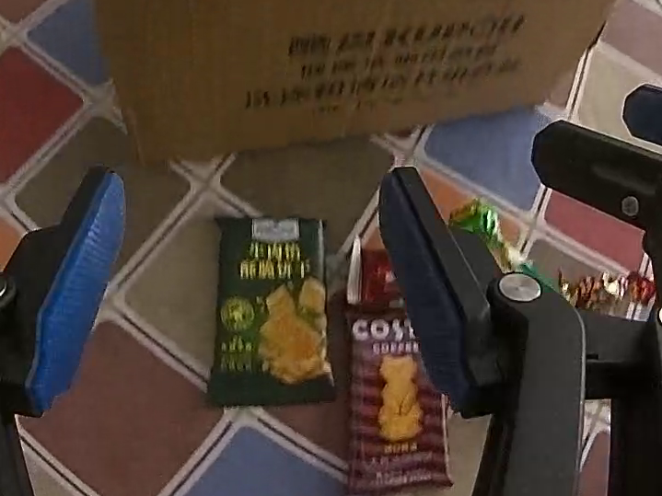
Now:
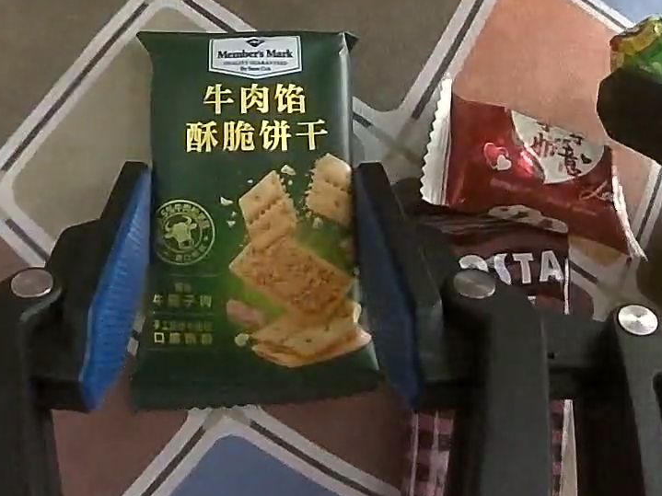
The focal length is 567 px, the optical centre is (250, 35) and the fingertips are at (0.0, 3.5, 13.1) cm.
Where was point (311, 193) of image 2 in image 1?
[301, 296]
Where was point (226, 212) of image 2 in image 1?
[259, 304]
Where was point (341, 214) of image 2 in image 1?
[316, 306]
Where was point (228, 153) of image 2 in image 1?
[261, 277]
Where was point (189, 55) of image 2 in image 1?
[241, 230]
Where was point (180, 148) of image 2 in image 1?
[236, 274]
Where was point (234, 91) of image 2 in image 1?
[264, 248]
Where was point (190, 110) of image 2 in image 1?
[241, 257]
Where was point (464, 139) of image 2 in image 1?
[368, 267]
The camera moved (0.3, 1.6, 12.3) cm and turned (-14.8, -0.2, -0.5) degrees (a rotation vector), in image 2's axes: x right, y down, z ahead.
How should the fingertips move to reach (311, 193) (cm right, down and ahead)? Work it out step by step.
Same point in image 1: (301, 296)
Lens distortion: too large to triangulate
Depth by eye ≈ 11.4 cm
Right of the camera = (x - centre x) · depth / focal length = (311 - 250) · 11.4 / 567 = 1.2 cm
Down from the camera = (y - centre y) · depth / focal length = (193 - 35) · 11.4 / 567 = 3.2 cm
Offset = (right, down, depth) - fingertips = (1.2, 3.2, 11.4) - (0.0, 3.5, 13.1) = (1.2, -0.3, -1.7) cm
Between the fingers? yes
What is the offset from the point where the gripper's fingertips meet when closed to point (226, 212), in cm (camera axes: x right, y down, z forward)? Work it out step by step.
Same point in image 1: (259, 304)
Lens distortion: too large to triangulate
Depth by eye ≈ 11.3 cm
Right of the camera ≈ -0.5 cm
Down from the camera ≈ 3.7 cm
Offset = (right, down, depth) - fingertips = (-0.5, 3.7, 11.3) - (0.0, 3.5, 13.1) = (-0.5, 0.2, -1.8) cm
Between the fingers? yes
